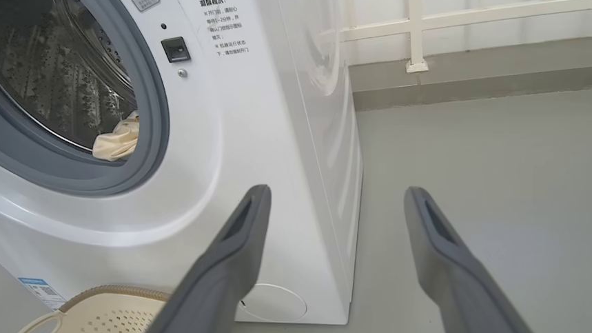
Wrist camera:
| the surface at (430,45) depth (from camera) | 103 centimeters |
| the white railing at pixel (542,7) depth (from camera) | 85 centimeters |
| the surface at (329,154) depth (from camera) | 46 centimeters |
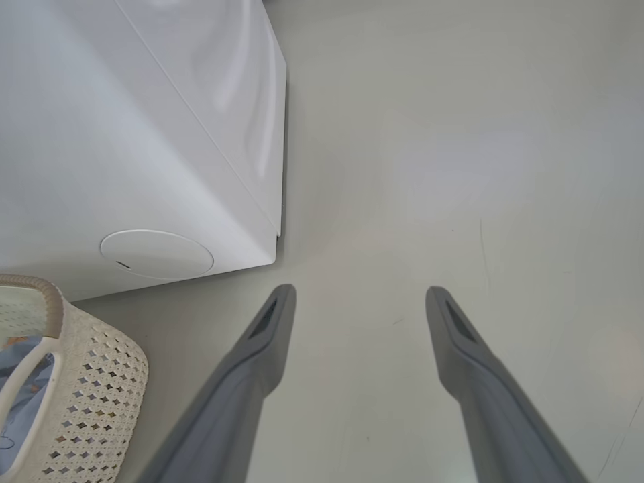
| the surface at (622,294) depth (from camera) | 28 centimeters |
| the surface at (573,343) depth (from camera) | 27 centimeters |
| the surface at (394,170) depth (from camera) | 43 centimeters |
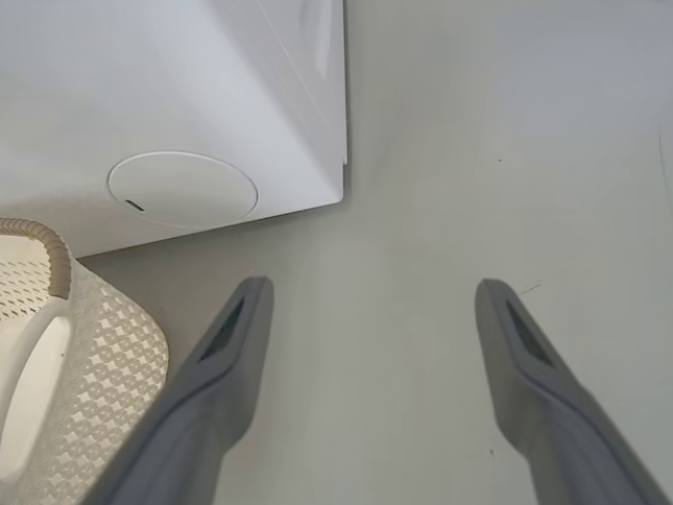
| the surface at (166,198) depth (from camera) | 40 centimeters |
| the washing machine at pixel (107,42) depth (from camera) | 25 centimeters |
| the surface at (647,103) depth (from camera) | 36 centimeters |
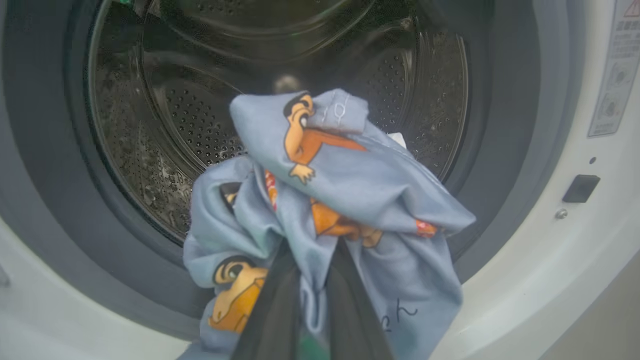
| the washing machine at pixel (540,279) depth (from camera) | 20 centimeters |
| the surface at (426,196) depth (from camera) | 9 centimeters |
| the surface at (158,266) depth (from camera) | 21 centimeters |
